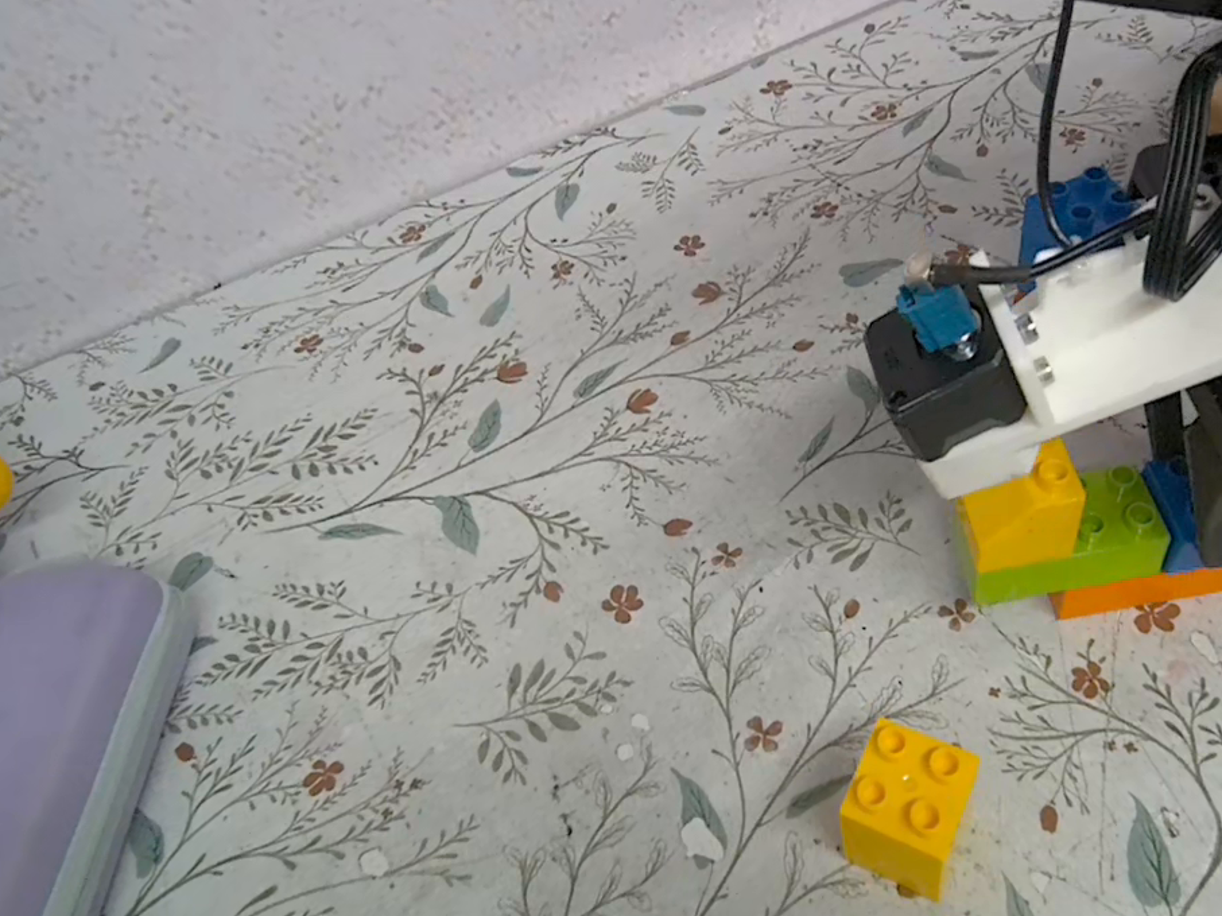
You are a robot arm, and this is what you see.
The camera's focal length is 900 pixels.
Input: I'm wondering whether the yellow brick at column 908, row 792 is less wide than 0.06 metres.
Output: yes
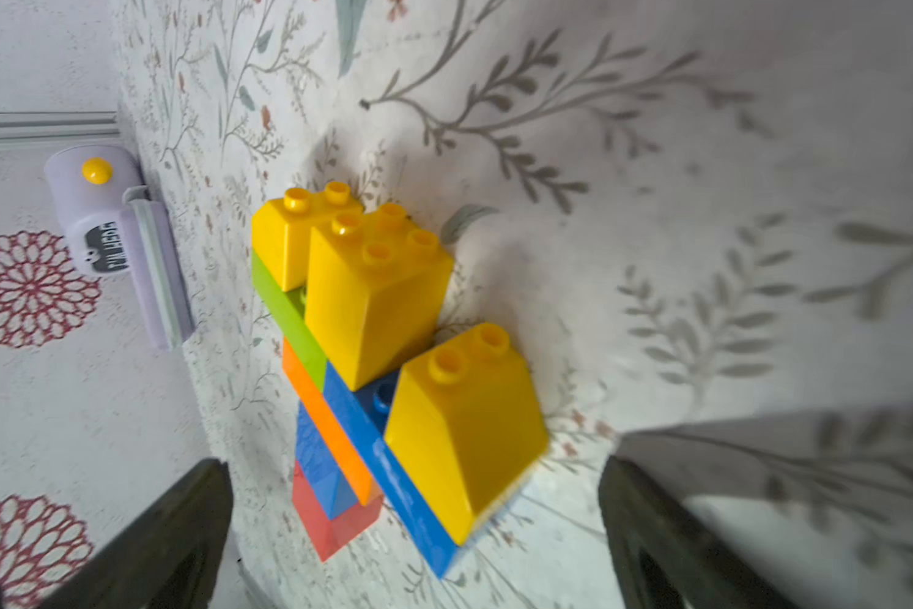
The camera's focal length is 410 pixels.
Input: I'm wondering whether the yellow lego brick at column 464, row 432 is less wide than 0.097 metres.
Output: yes
